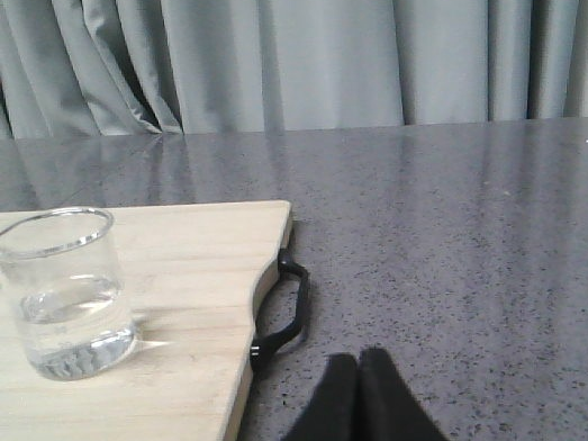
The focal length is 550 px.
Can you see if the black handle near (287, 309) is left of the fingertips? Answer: yes
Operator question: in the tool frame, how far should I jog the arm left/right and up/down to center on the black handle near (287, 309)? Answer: left by 4.2 cm / down by 7.7 cm
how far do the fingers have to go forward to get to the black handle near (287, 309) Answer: 18.4 cm
